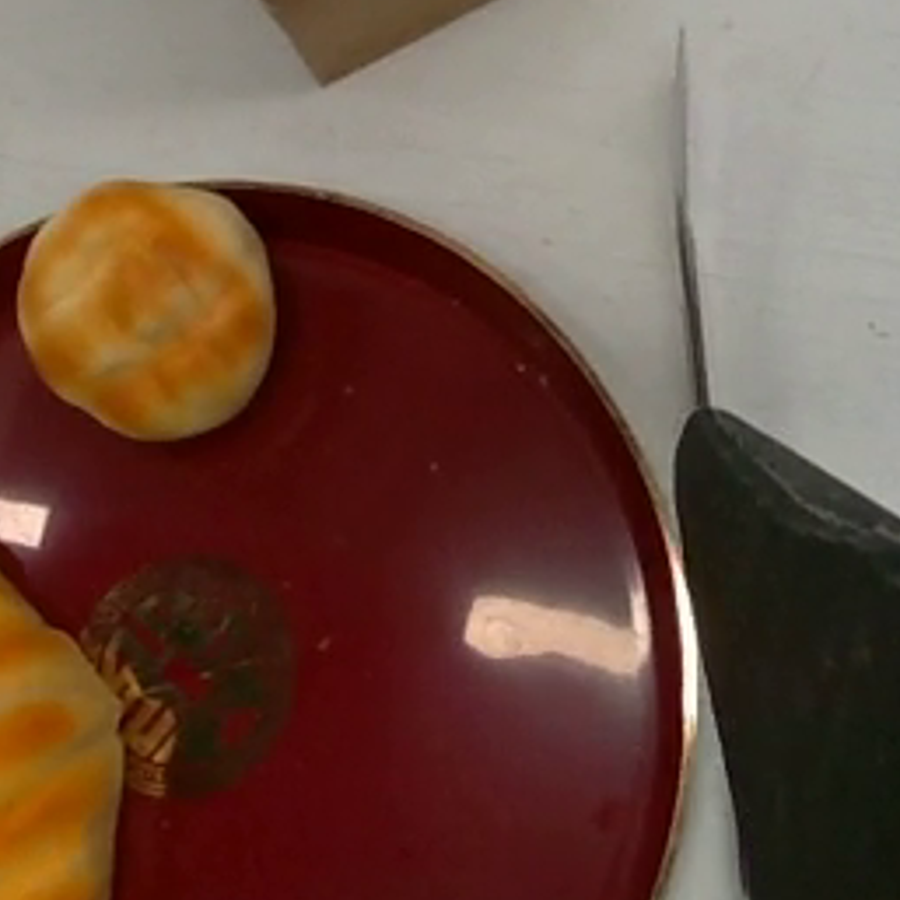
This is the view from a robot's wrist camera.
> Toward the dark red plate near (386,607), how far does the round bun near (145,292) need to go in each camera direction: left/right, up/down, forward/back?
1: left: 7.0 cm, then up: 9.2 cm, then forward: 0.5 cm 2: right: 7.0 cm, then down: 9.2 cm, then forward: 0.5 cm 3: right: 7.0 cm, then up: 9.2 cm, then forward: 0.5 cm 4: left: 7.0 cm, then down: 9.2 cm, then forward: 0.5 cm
2
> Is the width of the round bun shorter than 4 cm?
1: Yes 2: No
2
